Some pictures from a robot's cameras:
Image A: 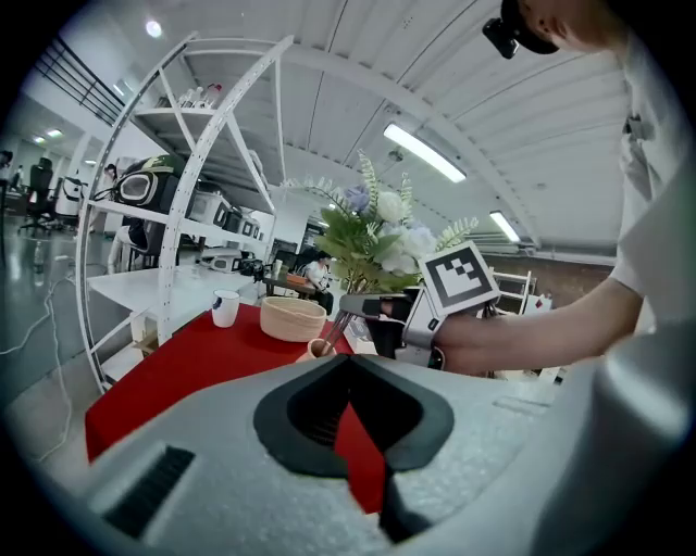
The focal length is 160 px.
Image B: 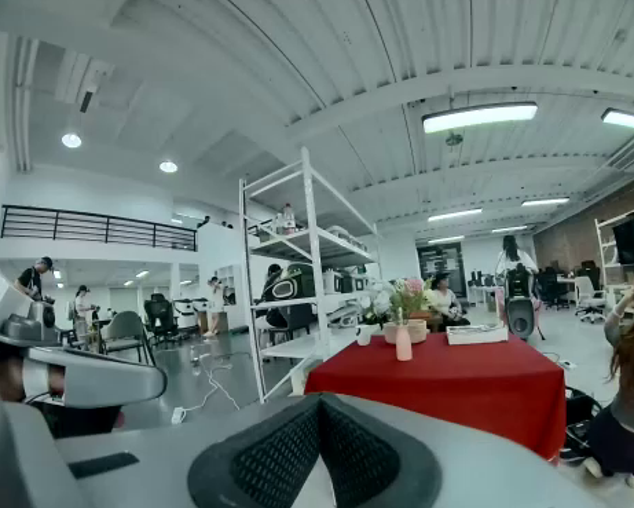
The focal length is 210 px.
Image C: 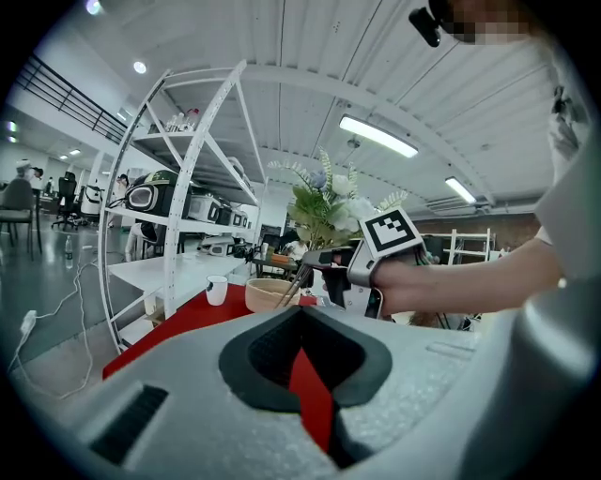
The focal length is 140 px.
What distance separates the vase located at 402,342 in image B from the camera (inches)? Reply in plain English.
From where the picture was taken, the vase located at 402,342 in image B is about 27.0 inches away.
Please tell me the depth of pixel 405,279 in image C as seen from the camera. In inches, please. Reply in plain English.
The camera sees pixel 405,279 in image C at a depth of 5.6 inches.
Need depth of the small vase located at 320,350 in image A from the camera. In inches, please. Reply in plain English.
The distance between the lens and the small vase located at 320,350 in image A is 10.1 inches.
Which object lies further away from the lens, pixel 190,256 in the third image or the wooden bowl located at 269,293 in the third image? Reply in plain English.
When pixel 190,256 in the third image and the wooden bowl located at 269,293 in the third image are compared by camera distance, the farther is pixel 190,256 in the third image.
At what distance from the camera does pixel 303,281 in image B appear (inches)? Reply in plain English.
The picture puts pixel 303,281 in image B at a depth of 54.3 inches.
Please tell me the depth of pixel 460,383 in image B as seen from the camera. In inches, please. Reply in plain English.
Seen from the camera, pixel 460,383 in image B lies at a depth of 17.5 inches.
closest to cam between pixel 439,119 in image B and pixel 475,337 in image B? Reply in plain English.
Looking at pixel 439,119 in image B and pixel 475,337 in image B, what sits nearer the lens is pixel 475,337 in image B.
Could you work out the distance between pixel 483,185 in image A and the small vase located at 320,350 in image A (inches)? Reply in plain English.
Straight-line distance, pixel 483,185 in image A to the small vase located at 320,350 in image A: 131.0 inches.
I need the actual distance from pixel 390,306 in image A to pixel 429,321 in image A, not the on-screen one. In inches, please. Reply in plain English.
The distance separating pixel 390,306 in image A and pixel 429,321 in image A is roughly 1.9 inches.
